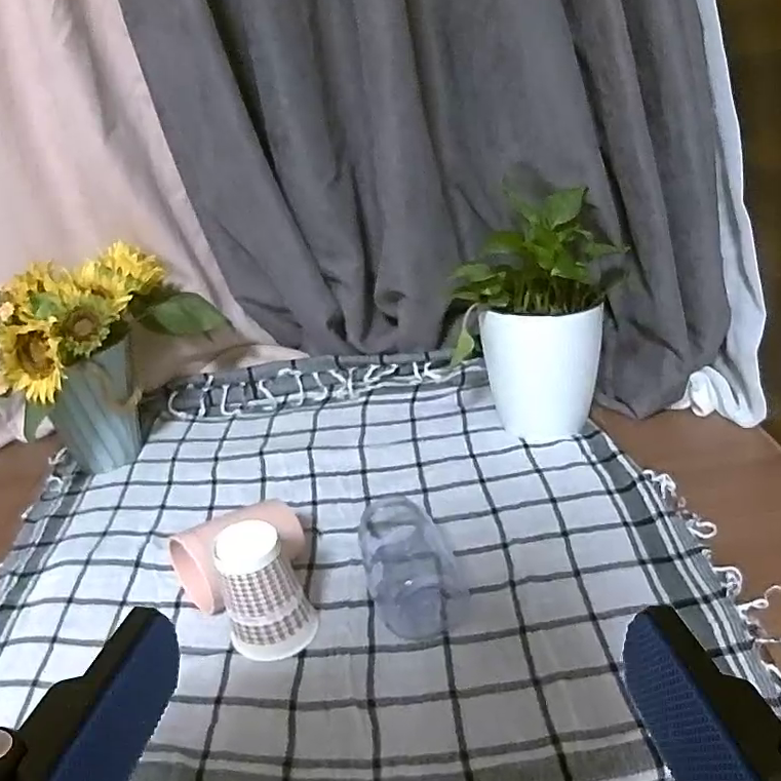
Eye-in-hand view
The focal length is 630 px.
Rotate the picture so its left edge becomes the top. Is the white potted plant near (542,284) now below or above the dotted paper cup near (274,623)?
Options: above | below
below
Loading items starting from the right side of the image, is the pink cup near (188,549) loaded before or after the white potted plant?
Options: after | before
after
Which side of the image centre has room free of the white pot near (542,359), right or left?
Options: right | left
left
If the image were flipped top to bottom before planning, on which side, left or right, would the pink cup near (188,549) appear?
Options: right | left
left
